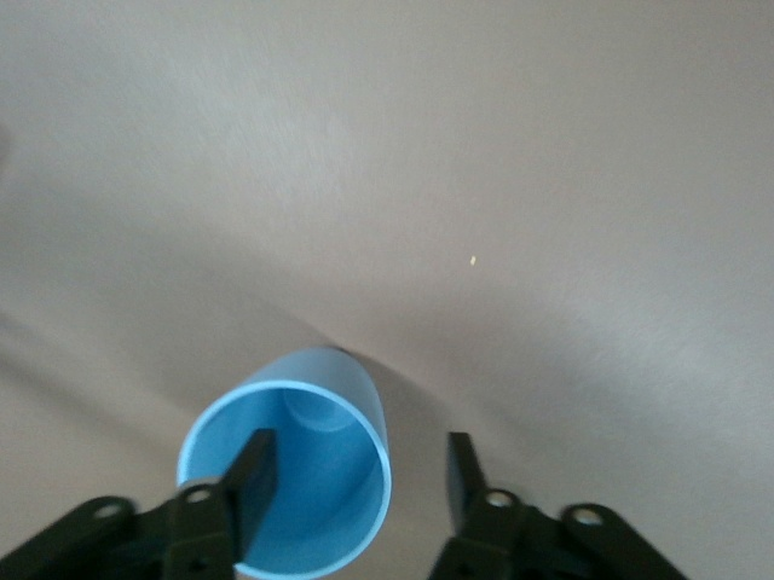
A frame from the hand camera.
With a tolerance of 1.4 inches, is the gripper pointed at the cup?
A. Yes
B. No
B. No
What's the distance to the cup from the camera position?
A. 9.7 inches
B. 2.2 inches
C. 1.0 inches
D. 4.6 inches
A. 9.7 inches
